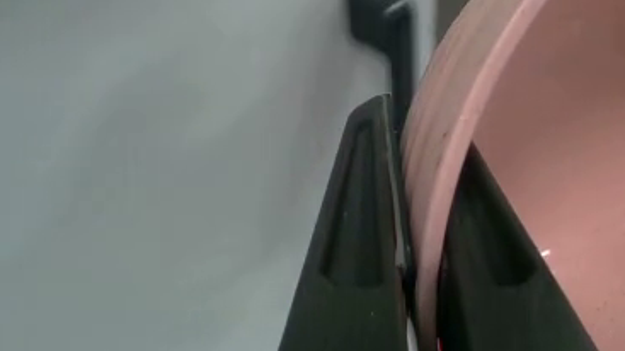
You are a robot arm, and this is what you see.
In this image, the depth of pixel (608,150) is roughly 6in.
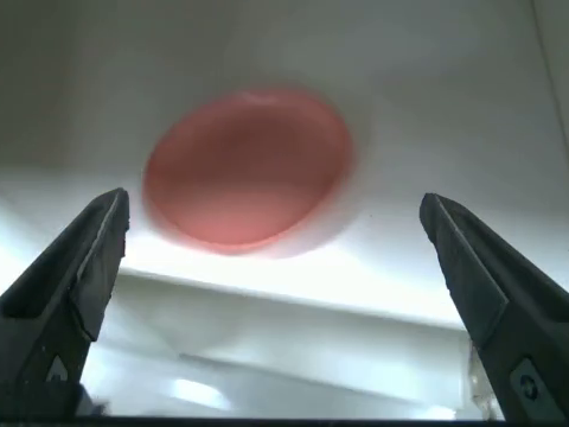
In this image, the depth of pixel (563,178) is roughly 13in.
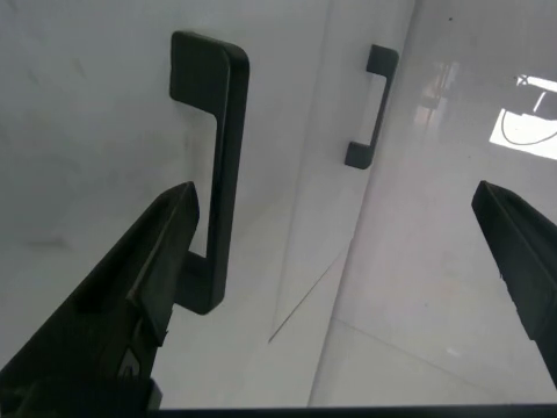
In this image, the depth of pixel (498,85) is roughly 18in.
